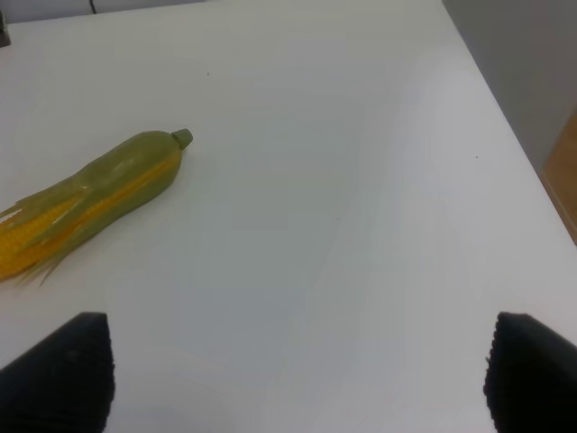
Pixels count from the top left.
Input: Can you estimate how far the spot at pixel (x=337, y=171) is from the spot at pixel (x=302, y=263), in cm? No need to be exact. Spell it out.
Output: ten centimetres
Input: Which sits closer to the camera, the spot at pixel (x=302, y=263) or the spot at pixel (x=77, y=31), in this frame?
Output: the spot at pixel (x=302, y=263)
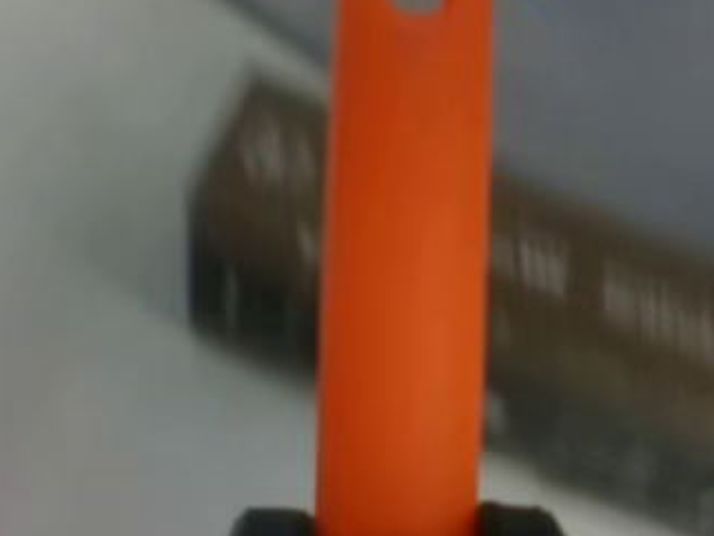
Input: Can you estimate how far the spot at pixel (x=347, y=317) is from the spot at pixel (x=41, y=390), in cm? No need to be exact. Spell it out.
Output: twenty-three centimetres
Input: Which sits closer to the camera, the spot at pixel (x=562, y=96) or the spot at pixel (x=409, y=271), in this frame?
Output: the spot at pixel (x=409, y=271)
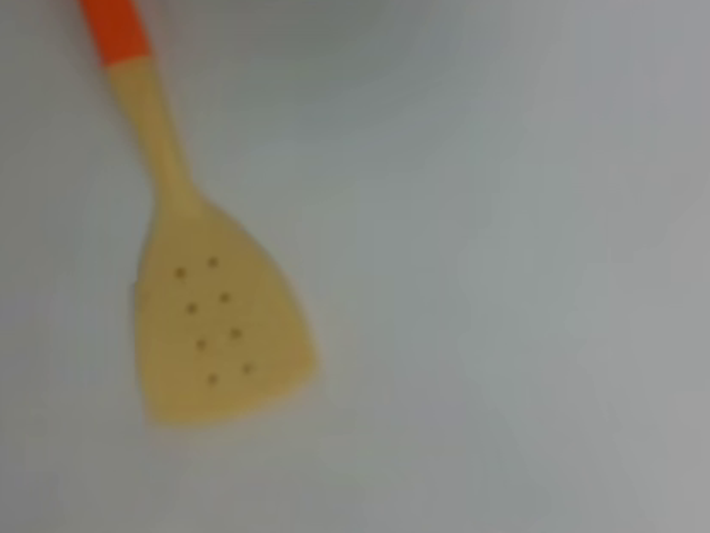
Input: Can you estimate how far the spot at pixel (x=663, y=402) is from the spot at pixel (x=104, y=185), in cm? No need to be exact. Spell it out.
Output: seventeen centimetres
